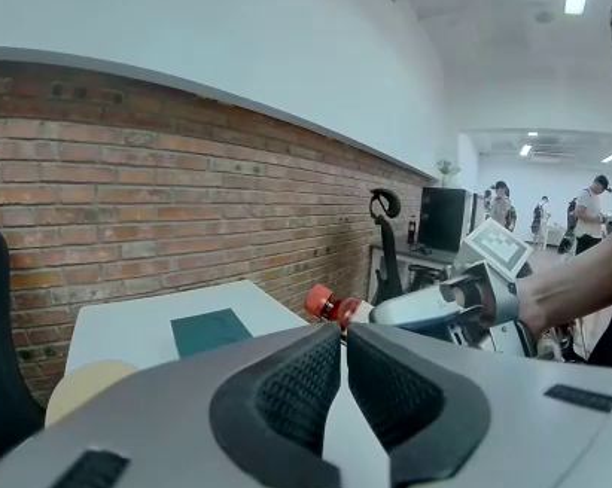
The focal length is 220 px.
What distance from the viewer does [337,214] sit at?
135.9 cm

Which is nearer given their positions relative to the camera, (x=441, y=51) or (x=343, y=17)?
(x=343, y=17)

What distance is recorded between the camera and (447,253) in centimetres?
145.0

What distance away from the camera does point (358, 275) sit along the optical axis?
1678 millimetres

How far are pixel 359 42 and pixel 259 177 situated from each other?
3.403 feet

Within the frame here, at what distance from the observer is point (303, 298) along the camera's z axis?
1.289 m

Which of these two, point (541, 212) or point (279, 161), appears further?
point (541, 212)

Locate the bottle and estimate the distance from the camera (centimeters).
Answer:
[325,307], 22.8 centimeters

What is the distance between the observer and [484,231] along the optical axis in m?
0.204

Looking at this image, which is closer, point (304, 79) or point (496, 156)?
point (304, 79)

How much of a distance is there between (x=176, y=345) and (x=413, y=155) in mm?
2029

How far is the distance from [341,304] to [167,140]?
783mm

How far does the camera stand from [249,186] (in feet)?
3.021

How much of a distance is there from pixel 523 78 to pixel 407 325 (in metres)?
3.438

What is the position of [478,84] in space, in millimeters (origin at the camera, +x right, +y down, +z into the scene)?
(2160, -1997, 1888)

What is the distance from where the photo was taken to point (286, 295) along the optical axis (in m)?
1.196

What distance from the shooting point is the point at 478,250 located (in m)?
0.189

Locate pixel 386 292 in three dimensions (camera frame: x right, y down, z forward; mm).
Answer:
(421, 267, 1151)
